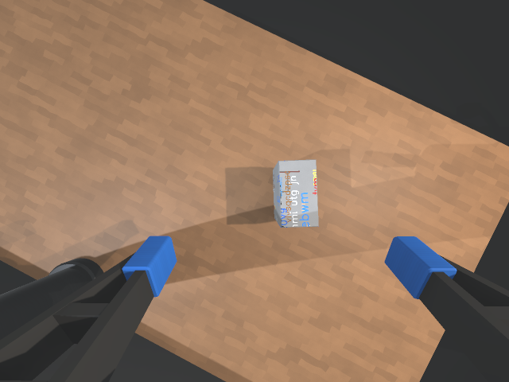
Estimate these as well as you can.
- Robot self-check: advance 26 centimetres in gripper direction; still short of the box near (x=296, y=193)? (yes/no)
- no
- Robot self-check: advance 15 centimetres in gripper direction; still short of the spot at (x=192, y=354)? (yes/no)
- no
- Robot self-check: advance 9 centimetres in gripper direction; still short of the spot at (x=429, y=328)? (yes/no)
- yes
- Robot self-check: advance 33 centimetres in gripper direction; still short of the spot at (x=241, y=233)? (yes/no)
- no
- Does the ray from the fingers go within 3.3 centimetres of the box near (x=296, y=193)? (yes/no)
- no
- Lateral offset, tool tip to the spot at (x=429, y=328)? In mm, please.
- About 282 millimetres right, I think.
